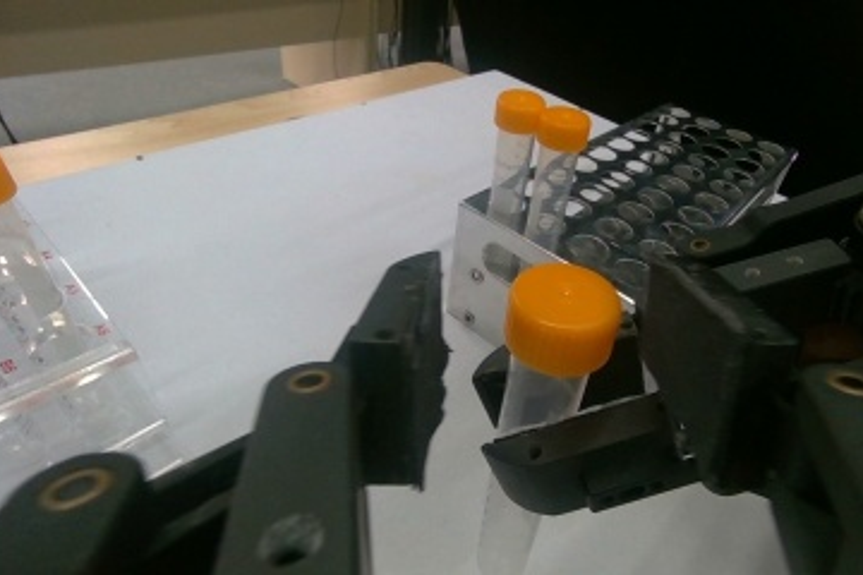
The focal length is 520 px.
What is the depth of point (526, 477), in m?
0.105
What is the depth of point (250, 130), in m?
0.421
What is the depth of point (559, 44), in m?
1.235
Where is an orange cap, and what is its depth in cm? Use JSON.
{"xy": [564, 315], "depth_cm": 9.5}
